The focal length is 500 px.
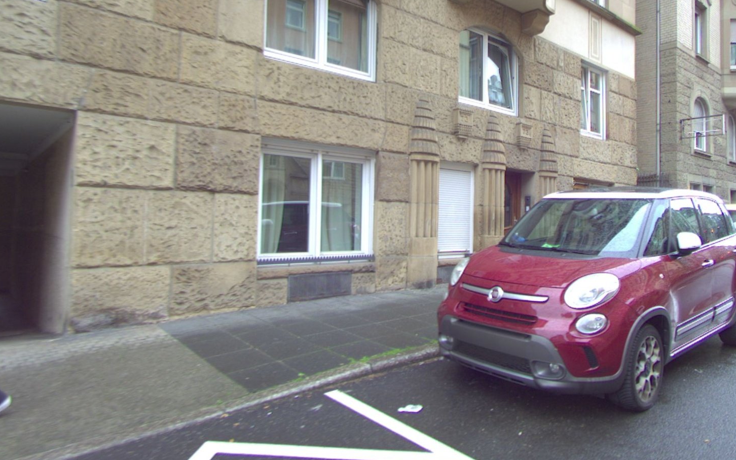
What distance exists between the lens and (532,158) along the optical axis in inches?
411

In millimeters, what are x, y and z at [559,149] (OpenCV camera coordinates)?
(4348, -1738, 11086)

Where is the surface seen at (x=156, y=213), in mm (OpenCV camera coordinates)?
(-2438, -193, 5966)

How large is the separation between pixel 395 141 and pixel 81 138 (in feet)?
14.3

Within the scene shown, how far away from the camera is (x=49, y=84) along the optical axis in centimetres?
528

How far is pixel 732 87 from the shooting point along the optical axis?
17777 millimetres

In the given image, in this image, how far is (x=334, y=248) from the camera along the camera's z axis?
818 cm

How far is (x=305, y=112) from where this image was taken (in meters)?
7.07

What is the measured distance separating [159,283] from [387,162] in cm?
371

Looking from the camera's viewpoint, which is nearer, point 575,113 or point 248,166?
point 248,166

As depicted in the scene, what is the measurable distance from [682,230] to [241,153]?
16.5ft

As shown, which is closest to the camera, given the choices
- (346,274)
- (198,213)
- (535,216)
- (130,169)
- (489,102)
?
(535,216)

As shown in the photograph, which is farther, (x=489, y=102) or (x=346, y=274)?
(x=489, y=102)

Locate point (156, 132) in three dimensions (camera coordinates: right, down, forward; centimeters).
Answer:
(-244, -110, 592)

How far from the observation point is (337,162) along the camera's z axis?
827 cm

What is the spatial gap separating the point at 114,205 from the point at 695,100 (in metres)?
17.6

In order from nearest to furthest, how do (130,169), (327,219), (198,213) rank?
1. (130,169)
2. (198,213)
3. (327,219)

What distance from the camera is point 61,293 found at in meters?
6.04

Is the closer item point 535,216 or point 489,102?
point 535,216

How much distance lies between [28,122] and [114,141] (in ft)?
5.98

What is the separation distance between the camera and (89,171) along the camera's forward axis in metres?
5.51

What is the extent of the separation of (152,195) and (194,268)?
97 cm

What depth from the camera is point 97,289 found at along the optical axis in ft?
18.4
